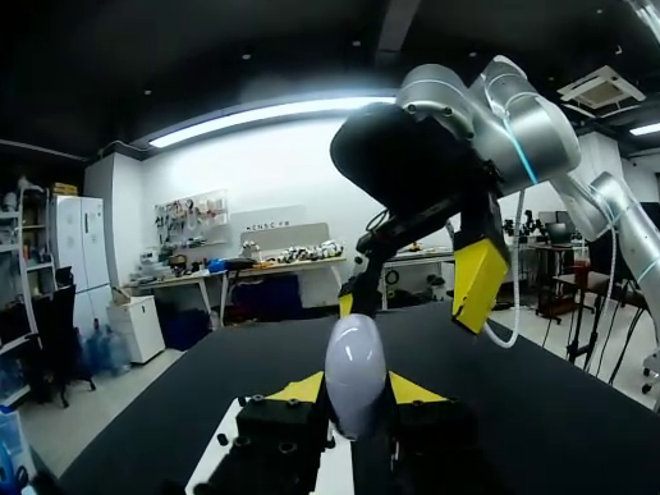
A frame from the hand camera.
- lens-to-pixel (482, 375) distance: 31 cm
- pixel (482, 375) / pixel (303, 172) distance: 308 cm
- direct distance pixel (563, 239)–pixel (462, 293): 312 cm
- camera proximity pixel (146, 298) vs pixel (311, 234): pixel (146, 298)
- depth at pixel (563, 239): 209 cm
